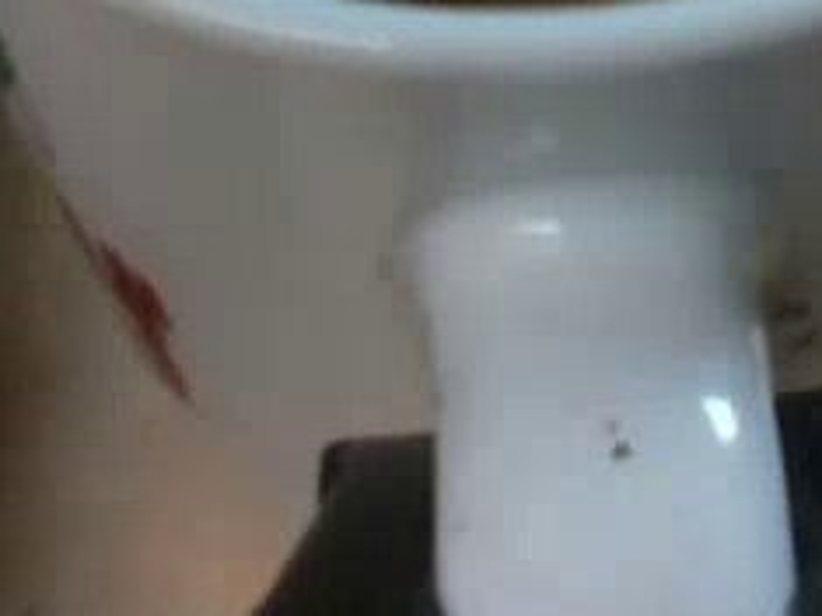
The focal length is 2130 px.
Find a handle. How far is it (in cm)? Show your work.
Position in the image: (610, 477)
Opposite edges: (440, 553), (785, 527)
Size in pixels = sqrt((785 - 440)**2 + (553 - 527)**2) = 346 px
Physical size ~ 1.5 cm
Depth = focal length * physical size / size in pixels = 2130 * 1.5 / 346 = 9.2 cm
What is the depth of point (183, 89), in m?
0.108
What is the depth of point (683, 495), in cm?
9.5
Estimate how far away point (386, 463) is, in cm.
10.1
